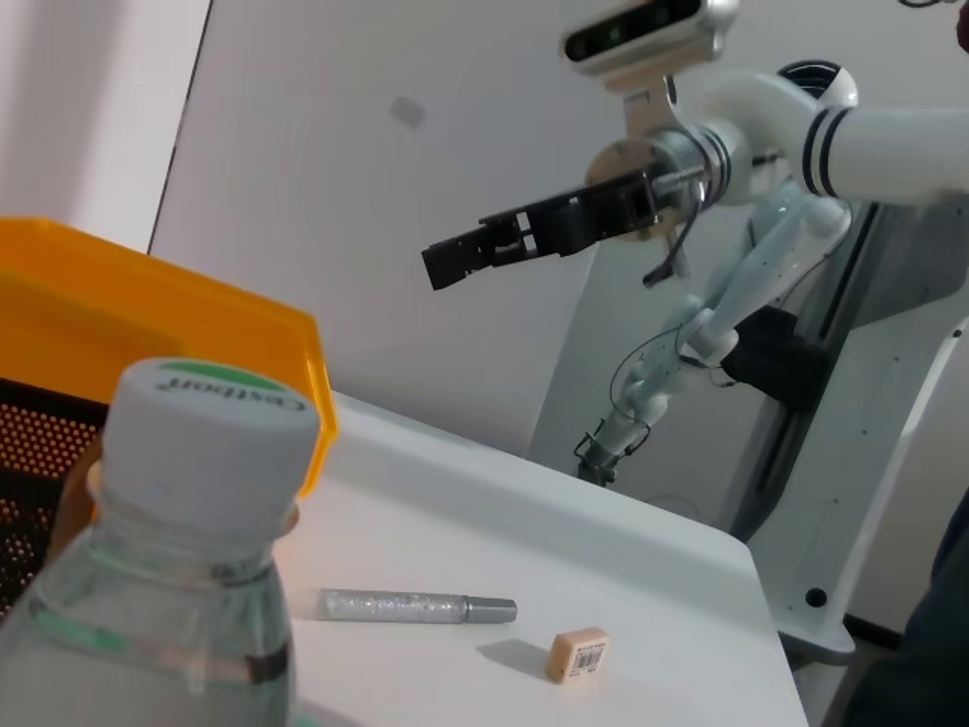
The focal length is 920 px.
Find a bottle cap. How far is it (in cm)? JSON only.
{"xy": [209, 443], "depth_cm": 13.3}
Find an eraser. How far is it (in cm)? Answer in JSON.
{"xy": [577, 655], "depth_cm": 45.4}
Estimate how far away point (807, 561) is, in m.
1.970
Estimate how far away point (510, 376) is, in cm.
86.8
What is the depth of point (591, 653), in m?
0.464
